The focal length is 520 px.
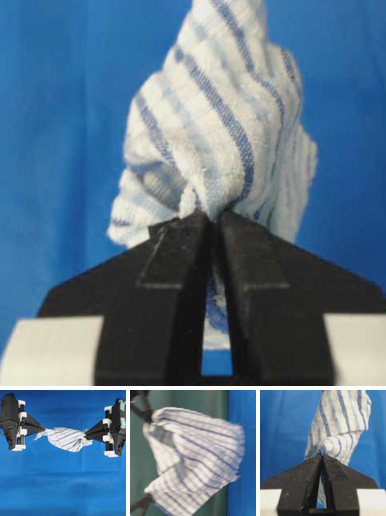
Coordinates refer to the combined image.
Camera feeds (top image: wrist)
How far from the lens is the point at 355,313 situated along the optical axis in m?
0.078

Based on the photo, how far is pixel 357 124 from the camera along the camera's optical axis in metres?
0.471

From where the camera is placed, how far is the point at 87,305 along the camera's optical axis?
8.2 centimetres

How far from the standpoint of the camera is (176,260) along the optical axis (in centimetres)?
10.4

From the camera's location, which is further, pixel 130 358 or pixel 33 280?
pixel 33 280

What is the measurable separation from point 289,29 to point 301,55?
0.037 metres

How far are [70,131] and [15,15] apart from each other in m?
0.163

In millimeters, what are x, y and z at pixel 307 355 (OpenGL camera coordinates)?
(17, -24, -76)

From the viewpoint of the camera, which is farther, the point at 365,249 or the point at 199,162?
the point at 365,249

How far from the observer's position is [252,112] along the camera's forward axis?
142mm

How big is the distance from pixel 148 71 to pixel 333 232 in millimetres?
232

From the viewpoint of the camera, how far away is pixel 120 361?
7.7 centimetres

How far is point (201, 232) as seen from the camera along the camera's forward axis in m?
0.125

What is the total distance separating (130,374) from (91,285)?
0.020m

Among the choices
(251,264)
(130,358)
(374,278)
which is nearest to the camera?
(130,358)

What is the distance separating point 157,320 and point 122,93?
0.434 metres

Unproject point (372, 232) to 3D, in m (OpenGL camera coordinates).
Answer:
(0.147, -0.032, -0.423)

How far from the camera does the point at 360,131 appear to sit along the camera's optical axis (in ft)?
1.534

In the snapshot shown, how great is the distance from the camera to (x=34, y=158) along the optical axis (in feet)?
1.537

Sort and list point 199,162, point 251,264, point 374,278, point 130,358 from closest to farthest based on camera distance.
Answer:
1. point 130,358
2. point 251,264
3. point 199,162
4. point 374,278

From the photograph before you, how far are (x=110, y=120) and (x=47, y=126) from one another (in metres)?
0.058

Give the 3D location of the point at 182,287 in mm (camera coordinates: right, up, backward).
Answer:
(-2, -17, -93)

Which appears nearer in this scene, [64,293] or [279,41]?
[64,293]
